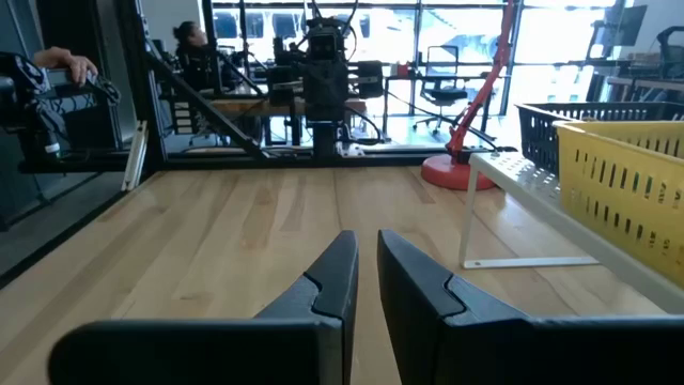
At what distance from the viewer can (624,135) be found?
0.753ft

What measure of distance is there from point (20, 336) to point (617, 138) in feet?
1.652

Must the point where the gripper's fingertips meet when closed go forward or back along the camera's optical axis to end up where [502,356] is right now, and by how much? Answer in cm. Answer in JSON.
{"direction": "back", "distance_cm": 6.6}

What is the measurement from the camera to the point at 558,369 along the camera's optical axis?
36 mm

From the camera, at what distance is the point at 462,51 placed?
420.5 cm

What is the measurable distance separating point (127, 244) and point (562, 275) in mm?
537

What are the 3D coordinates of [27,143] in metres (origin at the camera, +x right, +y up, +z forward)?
(-0.623, 0.093, 0.685)

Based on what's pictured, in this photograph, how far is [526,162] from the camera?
0.339m

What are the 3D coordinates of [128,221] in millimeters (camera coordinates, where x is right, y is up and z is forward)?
(-313, -47, 512)

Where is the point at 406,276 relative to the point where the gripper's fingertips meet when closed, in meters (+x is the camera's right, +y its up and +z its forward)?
(0.004, -0.001, -0.032)

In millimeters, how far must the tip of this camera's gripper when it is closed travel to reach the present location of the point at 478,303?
48

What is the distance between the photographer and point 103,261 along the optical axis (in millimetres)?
417

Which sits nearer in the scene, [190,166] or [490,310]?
[490,310]

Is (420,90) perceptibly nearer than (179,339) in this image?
No

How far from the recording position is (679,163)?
14.7cm

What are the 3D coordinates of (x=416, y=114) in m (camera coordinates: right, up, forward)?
(1.000, 0.988, 4.543)

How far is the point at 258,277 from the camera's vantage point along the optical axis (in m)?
0.390

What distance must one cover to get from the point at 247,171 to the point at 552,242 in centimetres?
56.0

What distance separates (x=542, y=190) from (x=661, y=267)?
0.111 meters

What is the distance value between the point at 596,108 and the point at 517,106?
0.254 feet

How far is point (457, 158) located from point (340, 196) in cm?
25.6

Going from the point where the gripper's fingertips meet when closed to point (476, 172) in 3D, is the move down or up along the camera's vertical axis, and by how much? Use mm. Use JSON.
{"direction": "up", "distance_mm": 37}

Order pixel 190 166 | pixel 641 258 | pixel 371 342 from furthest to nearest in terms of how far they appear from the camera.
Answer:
pixel 190 166 → pixel 371 342 → pixel 641 258

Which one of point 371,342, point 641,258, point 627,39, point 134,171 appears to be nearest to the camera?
point 641,258

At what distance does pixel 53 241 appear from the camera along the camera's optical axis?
17.94 inches

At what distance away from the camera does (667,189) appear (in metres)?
0.154

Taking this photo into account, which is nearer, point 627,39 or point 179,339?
point 179,339
